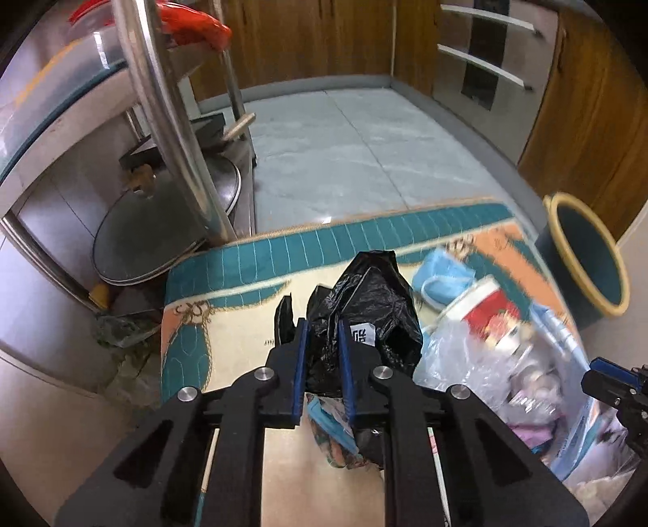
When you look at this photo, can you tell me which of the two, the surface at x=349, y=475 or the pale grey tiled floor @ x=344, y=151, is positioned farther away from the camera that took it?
the pale grey tiled floor @ x=344, y=151

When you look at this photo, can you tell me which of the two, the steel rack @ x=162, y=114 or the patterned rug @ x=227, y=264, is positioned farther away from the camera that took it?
the patterned rug

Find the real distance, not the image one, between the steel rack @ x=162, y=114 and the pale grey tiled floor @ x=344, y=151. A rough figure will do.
75 centimeters

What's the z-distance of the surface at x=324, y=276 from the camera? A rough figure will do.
26 centimeters

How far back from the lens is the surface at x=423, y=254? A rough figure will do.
27 centimeters

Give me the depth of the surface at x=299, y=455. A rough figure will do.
17 centimeters

